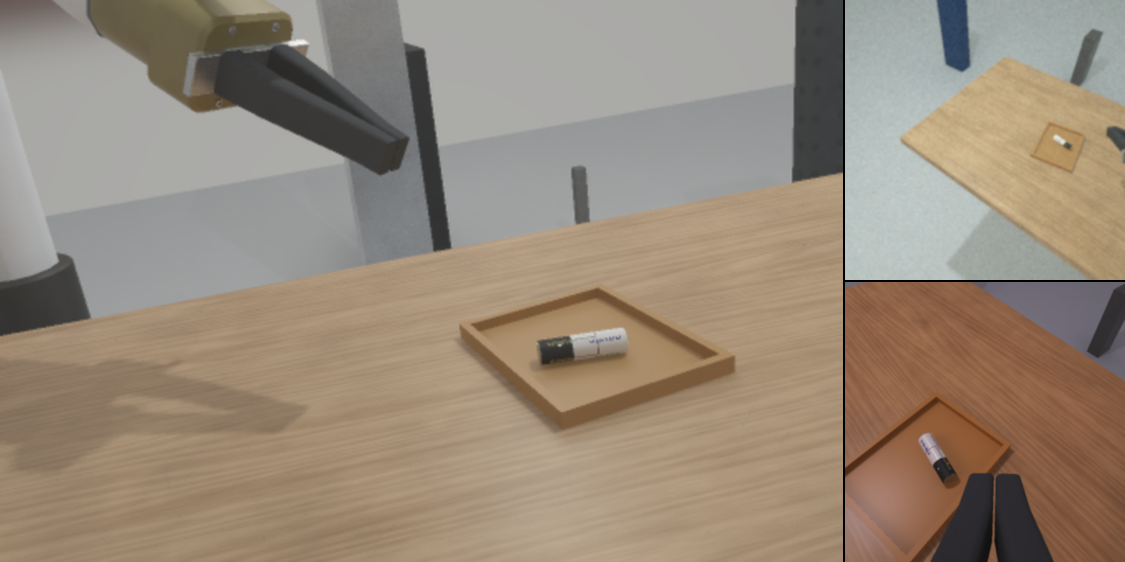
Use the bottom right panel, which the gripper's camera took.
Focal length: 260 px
Query: Suppose you drive the end effector forward by 16 cm. Would you still come up short of the tray? Return a boolean.
Result: false
Query: Am I to the right of the battery, meaning I should slide left? Return a boolean.
Result: true
Query: to reach the tray do the jaws go right? Return a boolean.
Result: false
